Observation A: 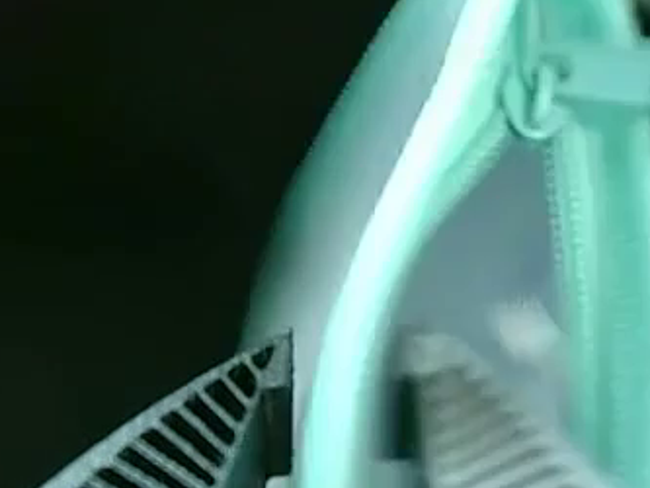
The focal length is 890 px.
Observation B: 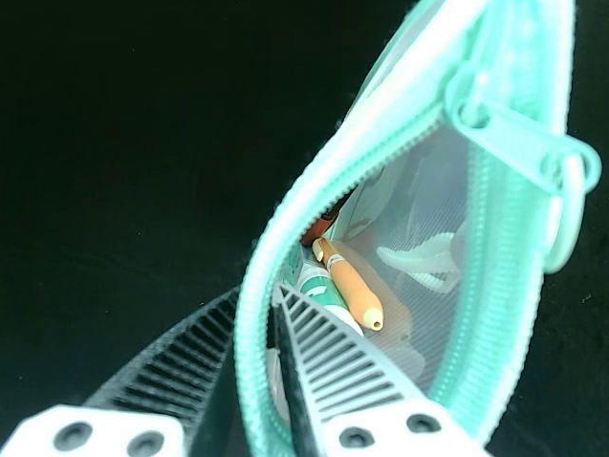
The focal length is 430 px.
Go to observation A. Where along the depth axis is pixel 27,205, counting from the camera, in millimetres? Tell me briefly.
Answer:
322 mm from the camera.
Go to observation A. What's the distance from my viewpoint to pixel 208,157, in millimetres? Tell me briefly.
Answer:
Roughly 320 mm.
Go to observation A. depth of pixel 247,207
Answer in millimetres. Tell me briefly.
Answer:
About 311 mm from the camera.
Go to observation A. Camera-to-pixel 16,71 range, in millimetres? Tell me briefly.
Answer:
I'd say 342 mm.
